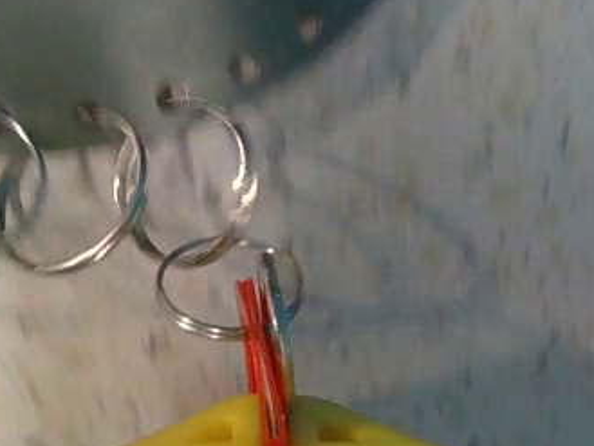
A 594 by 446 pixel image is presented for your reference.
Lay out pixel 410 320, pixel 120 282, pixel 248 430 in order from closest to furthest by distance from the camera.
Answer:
pixel 248 430 → pixel 120 282 → pixel 410 320

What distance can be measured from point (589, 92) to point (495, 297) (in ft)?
0.135

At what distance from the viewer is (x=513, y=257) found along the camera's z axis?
0.429 ft

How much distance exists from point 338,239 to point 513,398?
50 mm

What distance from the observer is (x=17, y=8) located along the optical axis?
0.300 ft

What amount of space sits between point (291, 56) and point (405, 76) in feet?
0.066

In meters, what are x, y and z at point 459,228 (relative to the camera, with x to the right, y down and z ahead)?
(0.028, 0.001, 0.125)

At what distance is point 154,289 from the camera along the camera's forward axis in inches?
4.20

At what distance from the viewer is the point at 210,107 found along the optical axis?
104 millimetres

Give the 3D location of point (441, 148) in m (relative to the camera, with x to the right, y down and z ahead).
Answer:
(0.024, -0.013, 0.120)

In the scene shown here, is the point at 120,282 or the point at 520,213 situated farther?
the point at 520,213

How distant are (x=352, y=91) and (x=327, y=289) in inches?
1.28

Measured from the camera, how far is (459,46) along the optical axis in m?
0.118

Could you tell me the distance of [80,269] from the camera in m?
0.102

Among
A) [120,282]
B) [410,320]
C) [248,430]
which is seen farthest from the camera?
[410,320]

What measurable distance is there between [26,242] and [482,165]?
76 mm

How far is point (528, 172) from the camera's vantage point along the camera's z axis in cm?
12.8

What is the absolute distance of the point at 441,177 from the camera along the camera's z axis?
122 mm

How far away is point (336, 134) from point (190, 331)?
0.038m

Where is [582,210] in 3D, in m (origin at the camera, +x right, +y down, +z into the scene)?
(0.053, -0.003, 0.135)

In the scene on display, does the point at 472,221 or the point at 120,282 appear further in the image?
the point at 472,221

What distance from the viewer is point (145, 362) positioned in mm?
108

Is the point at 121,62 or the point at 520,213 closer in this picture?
the point at 121,62
